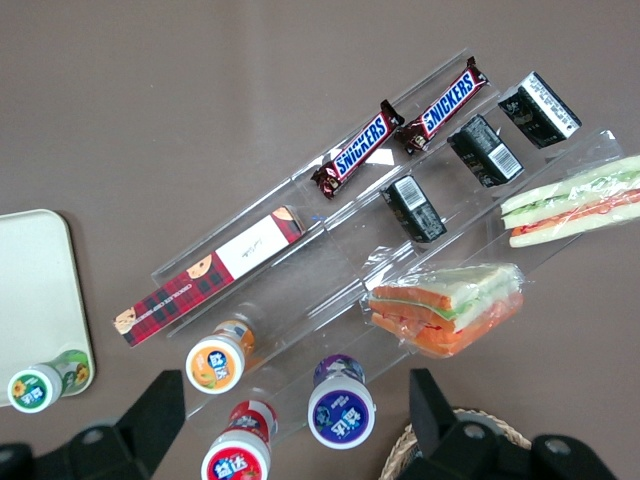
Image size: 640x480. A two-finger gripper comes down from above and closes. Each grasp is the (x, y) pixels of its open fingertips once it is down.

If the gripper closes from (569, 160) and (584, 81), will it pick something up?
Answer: No

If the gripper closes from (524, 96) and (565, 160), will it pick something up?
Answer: No

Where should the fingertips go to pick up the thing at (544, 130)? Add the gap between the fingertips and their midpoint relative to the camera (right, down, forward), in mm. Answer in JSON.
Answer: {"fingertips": [[517, 76], [551, 151]], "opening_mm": 90, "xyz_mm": [228, -138, 416]}

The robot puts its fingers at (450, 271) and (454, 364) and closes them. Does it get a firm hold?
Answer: Yes

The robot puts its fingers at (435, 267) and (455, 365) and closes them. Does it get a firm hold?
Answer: Yes

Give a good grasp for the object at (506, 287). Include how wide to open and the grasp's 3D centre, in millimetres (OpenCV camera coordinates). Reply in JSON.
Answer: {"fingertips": [[452, 268], [467, 358]], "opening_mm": 75, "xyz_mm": [110, 59, 312]}

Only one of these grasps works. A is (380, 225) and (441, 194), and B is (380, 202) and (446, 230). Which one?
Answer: A

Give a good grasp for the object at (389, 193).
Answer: [[391, 223], [431, 196]]

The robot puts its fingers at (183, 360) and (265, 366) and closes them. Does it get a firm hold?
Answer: Yes

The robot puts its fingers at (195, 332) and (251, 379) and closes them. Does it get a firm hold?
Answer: Yes

